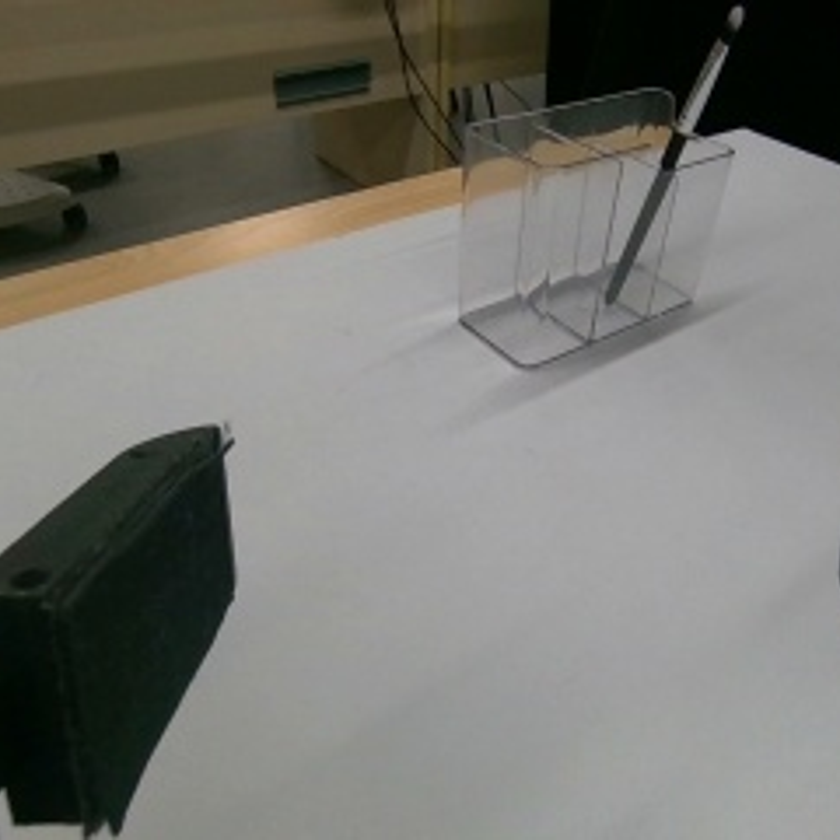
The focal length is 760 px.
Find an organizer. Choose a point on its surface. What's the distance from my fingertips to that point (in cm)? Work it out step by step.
Where the fingertips would meet: at (523, 469), depth ~ 11.4 cm
Organizer: at (523, 288), depth ~ 34.4 cm
Ahead = object depth - fingertip depth = 34.4 - 11.4 = 23.0 cm
Right of the fingertips ~ 1.9 cm
Down from the fingertips ~ -6.6 cm
Straight-line distance = sqrt(ahead**2 + right**2 + down**2) = sqrt(23.0**2 + 1.9**2 + (-6.6)**2) = 24.0 cm
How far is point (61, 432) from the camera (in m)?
0.323
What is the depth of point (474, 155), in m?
0.338
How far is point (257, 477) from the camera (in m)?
0.305
